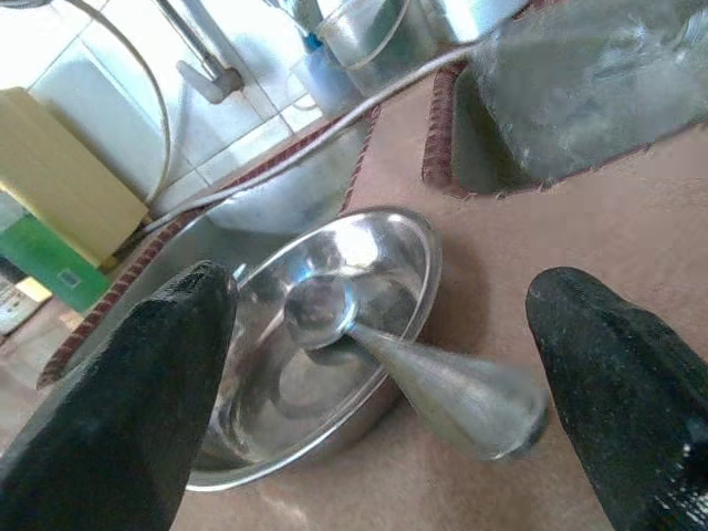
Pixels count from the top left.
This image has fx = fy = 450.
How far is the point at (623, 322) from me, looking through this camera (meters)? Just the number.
0.071
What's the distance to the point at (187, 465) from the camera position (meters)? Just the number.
0.074
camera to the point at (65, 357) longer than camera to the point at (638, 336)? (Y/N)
Y.
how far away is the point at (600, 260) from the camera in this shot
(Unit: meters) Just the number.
0.153
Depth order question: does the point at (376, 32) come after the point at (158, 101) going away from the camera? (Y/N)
N.
